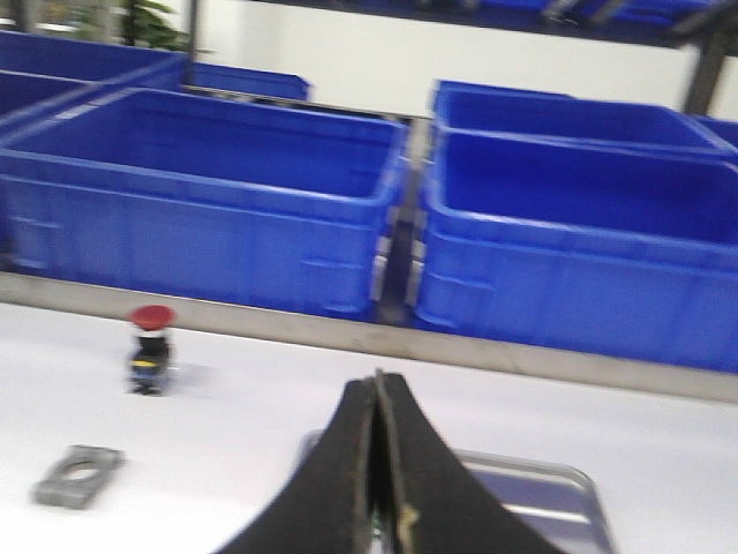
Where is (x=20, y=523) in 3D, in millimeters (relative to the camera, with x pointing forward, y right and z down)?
(380, -230, 172)

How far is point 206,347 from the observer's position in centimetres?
61.2

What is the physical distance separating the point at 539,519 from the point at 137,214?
477 millimetres

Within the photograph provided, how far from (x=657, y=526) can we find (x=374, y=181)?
22.85 inches

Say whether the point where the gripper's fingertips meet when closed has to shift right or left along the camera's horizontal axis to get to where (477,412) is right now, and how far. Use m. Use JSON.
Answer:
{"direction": "right", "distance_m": 0.106}

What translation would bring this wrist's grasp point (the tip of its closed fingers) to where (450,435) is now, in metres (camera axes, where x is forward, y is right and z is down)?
(0.398, 0.074, 0.123)

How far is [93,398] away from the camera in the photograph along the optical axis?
0.513 meters

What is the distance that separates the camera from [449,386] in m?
0.589

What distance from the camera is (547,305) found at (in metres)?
0.598

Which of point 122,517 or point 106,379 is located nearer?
point 122,517

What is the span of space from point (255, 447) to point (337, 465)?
1.381 feet

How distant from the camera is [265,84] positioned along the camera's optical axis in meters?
2.119

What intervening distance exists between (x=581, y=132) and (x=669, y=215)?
331mm

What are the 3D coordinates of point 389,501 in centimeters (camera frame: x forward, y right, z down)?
(8.7, 0.4, 3.6)

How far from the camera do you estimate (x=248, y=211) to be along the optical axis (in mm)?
585

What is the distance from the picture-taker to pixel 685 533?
17.04 inches

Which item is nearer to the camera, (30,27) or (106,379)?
(106,379)

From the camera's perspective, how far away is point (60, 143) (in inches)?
27.55

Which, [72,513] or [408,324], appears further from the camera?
[408,324]

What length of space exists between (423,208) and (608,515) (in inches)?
14.26

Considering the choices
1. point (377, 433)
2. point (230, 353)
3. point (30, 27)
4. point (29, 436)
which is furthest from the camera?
point (30, 27)

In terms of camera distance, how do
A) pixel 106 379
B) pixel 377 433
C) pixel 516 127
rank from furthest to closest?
pixel 516 127 > pixel 106 379 > pixel 377 433

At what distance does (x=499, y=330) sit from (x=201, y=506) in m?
0.356

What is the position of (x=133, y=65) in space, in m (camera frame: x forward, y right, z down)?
(1.117, -0.453, -0.387)

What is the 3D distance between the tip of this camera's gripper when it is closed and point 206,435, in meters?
0.405

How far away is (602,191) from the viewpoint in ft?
2.711

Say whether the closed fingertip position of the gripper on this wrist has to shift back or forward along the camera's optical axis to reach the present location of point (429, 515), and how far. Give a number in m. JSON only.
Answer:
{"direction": "back", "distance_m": 0.048}
